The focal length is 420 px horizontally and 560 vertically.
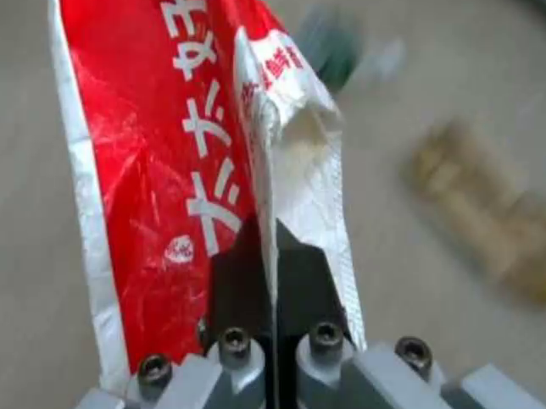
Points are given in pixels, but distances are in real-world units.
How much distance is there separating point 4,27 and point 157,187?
294 mm

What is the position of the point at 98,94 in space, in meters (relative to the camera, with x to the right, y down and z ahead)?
(-0.063, -0.030, 0.145)

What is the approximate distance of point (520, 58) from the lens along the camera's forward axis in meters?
0.746

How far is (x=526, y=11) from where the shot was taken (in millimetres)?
901

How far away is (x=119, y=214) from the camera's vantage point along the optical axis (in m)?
0.139

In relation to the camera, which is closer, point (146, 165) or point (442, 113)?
point (146, 165)

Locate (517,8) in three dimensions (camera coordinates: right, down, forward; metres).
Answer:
(0.494, -0.301, 0.895)

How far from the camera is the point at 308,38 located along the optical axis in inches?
19.48

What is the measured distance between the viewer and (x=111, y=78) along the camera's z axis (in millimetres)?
147

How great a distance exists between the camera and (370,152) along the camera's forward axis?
44.3 centimetres

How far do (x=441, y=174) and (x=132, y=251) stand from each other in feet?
1.300

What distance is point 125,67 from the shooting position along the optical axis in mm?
148

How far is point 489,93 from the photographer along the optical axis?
0.625 m

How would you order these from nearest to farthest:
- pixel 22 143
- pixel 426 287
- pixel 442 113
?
1. pixel 22 143
2. pixel 426 287
3. pixel 442 113

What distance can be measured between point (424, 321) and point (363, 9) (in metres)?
0.398

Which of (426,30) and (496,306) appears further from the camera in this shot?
(426,30)

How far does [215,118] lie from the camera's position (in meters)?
0.150

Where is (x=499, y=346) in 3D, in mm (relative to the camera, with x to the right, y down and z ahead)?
(186, 88, 366)

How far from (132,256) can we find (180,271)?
17 millimetres

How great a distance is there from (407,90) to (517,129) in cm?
17.4

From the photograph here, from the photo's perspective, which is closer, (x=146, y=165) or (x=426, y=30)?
(x=146, y=165)

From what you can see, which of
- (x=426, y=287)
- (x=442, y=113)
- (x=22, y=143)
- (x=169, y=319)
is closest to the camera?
(x=169, y=319)

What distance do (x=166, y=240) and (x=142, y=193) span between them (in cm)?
1.5
